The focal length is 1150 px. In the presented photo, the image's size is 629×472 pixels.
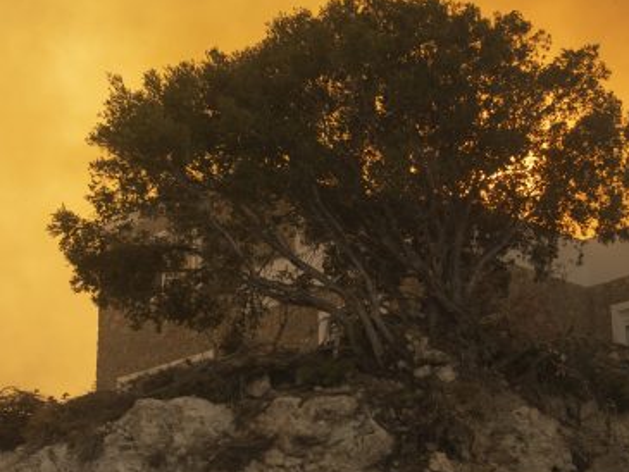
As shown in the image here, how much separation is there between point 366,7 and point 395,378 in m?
6.74

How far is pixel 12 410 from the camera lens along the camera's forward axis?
59.4 ft

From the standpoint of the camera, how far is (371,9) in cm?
2038

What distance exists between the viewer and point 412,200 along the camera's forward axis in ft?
65.7

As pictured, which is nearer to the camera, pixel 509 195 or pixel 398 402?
pixel 398 402

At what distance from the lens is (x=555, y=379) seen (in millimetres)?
19078

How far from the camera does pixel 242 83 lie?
19994 mm

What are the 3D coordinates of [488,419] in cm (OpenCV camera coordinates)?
(264, 278, 1742)

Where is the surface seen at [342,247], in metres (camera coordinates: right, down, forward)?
(0.47, 0.19, 19.74)

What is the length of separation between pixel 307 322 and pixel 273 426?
960 cm

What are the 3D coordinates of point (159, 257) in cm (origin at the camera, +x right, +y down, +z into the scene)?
(-278, 39, 2050)

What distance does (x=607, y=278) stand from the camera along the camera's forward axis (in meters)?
28.4

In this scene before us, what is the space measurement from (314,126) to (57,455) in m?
7.25

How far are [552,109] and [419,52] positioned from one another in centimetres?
267

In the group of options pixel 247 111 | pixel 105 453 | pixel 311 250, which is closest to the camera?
pixel 105 453

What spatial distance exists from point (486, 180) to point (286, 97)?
3837mm

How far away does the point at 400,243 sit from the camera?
66.6ft

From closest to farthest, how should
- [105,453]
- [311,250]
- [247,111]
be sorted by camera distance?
1. [105,453]
2. [247,111]
3. [311,250]

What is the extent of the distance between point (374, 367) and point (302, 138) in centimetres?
422

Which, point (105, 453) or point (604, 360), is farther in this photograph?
point (604, 360)

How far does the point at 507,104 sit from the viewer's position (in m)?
20.1

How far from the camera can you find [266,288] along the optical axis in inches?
758
